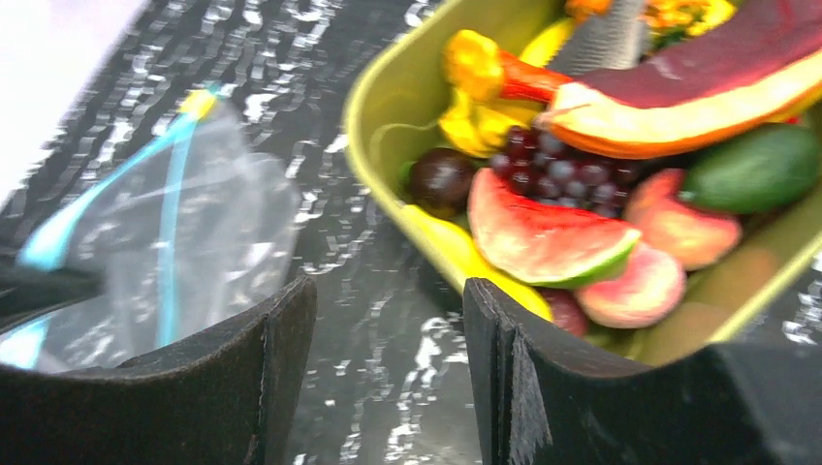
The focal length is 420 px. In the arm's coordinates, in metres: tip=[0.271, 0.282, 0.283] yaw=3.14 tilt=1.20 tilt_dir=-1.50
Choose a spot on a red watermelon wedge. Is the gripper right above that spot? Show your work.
Red watermelon wedge: pixel (543, 237)
Going straight down, the gripper lands at: (450, 341)
Offset right in the picture ≈ 0.078 m
Offset up in the picture ≈ 0.062 m
Picture right, in the arm's axes = (cos(yaw), sin(yaw)) = (cos(3.14), sin(3.14)) = (-1.000, 0.002)
Picture up, in the arm's axes = (-sin(yaw), cos(yaw)) = (-0.002, -1.000)
Move = offset right * picture right + offset up * picture up = 0.078 * (-1.000, 0.002) + 0.062 * (-0.002, -1.000) = (-0.078, -0.062) m
Target = tip + move = (0.271, 0.282) + (-0.078, -0.062) = (0.193, 0.220) m
Distance to move = sqrt((-0.078)^2 + (-0.062)^2) = 0.100 m
Lined up (within 0.02 m)? 0.100 >= 0.02, so no
